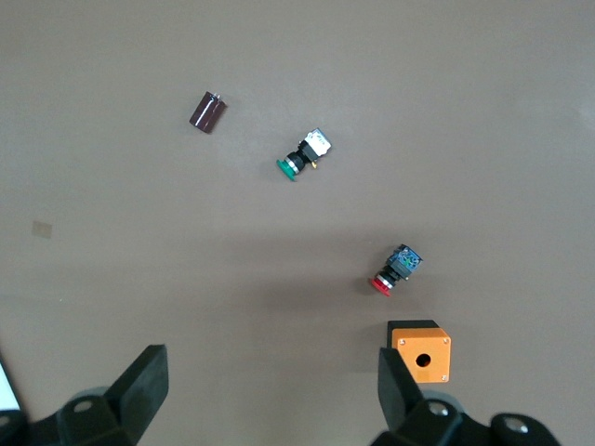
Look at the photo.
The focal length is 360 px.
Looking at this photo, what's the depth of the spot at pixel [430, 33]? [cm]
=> 51.2
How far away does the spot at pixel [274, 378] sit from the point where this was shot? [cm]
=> 59.2
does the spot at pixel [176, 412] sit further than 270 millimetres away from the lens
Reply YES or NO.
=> YES.
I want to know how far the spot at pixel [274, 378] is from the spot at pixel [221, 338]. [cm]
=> 11.0
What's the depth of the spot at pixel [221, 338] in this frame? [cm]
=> 58.2
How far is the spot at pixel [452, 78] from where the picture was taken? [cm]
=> 52.1
